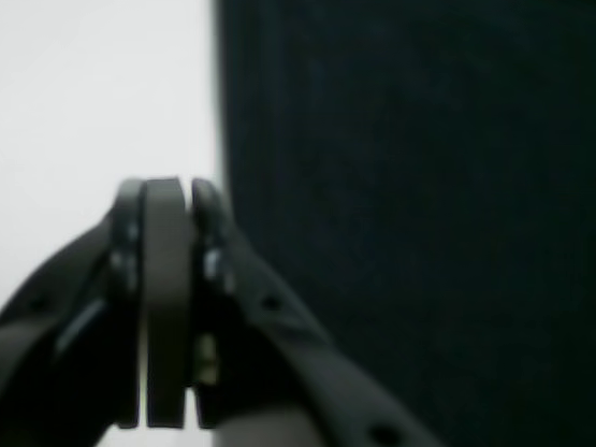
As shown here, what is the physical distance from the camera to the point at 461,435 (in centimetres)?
18.8

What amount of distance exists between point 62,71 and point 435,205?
0.126 meters

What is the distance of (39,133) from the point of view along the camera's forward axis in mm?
177

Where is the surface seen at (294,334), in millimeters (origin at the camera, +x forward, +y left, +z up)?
(82, 1, -15)

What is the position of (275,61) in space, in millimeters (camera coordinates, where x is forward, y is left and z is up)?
(191, 8, 52)

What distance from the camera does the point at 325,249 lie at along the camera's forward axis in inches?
7.35

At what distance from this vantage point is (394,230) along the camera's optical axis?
191 mm

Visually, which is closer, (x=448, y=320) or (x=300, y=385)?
(x=300, y=385)

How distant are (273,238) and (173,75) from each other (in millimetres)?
61

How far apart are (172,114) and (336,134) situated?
5.2cm

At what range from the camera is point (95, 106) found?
18.1 centimetres

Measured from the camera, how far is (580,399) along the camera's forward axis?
0.196 m

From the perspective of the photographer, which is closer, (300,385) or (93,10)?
(300,385)

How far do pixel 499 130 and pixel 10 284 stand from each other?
0.532 ft

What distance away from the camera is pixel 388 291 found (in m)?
0.188

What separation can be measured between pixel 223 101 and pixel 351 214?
0.053m

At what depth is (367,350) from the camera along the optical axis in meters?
0.186

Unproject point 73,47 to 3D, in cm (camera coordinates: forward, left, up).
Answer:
(18.2, 7.4, 5.9)

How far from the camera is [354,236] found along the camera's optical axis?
189 millimetres

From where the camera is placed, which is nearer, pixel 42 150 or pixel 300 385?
pixel 300 385

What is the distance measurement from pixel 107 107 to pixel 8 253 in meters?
0.057
